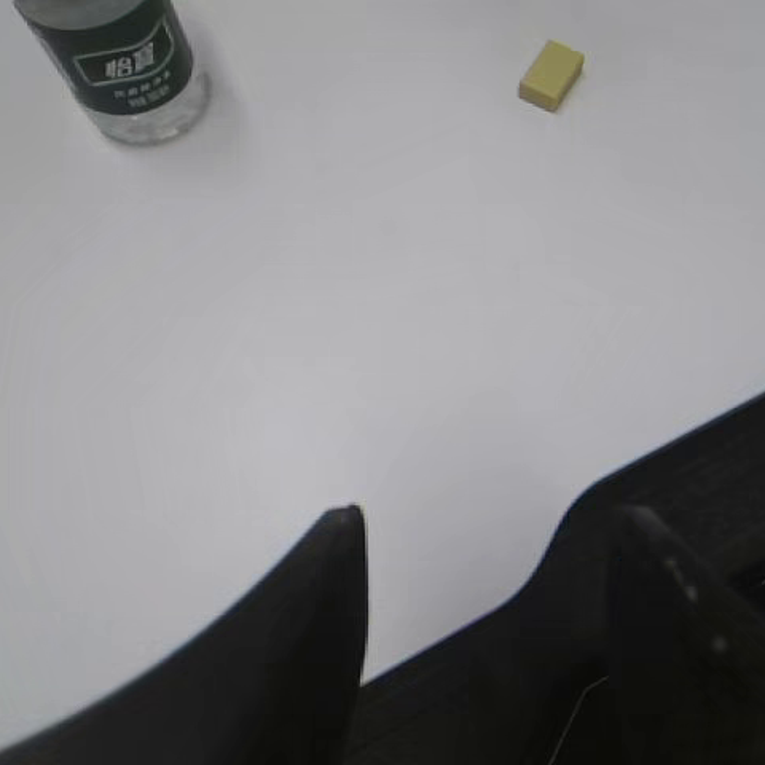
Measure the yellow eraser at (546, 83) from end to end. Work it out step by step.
Real size ~ 3.2 cm
Endpoints: (534, 102), (569, 49)
Apparent size = sqrt((569 - 534)**2 + (102 - 49)**2) = 64 px
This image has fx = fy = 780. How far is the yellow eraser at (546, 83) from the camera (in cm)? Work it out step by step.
Distance from the camera = focal length * real size / apparent size = 780 * 3.2 / 64 = 39.0 cm
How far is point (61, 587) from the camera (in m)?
0.30
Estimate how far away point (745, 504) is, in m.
0.98
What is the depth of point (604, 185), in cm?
37.3
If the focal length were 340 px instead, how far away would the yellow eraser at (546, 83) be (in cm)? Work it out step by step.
Distance from the camera = focal length * real size / apparent size = 340 * 3.2 / 64 = 17.0 cm
